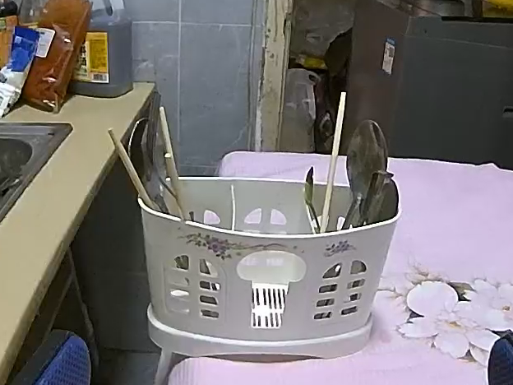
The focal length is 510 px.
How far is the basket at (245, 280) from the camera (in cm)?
37.6
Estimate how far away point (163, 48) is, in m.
0.919
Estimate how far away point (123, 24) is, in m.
0.823
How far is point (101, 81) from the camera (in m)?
0.839
